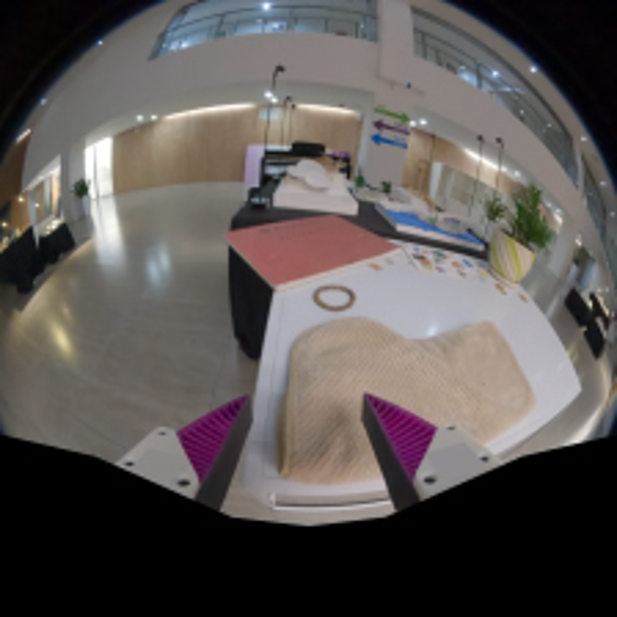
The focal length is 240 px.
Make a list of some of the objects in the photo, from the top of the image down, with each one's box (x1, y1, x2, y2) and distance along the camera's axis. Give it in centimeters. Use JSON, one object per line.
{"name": "potted green plant", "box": [482, 196, 507, 242], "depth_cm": 356.3}
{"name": "red board", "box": [226, 215, 399, 289], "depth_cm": 51.6}
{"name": "beige knitted cloth", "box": [278, 317, 534, 485], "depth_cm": 26.6}

